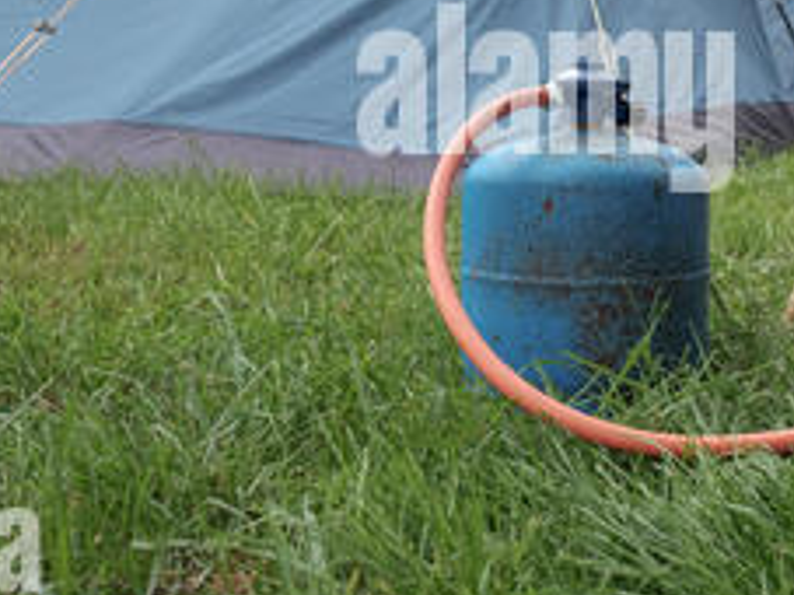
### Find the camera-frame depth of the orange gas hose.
It's about 108.5 cm away.

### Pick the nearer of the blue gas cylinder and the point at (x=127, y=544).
The point at (x=127, y=544) is nearer.

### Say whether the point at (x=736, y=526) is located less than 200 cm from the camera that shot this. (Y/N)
Y

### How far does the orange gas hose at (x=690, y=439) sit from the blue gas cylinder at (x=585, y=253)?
Estimated: 19.3 cm.

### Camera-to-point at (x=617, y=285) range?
About 121.1 cm from the camera.

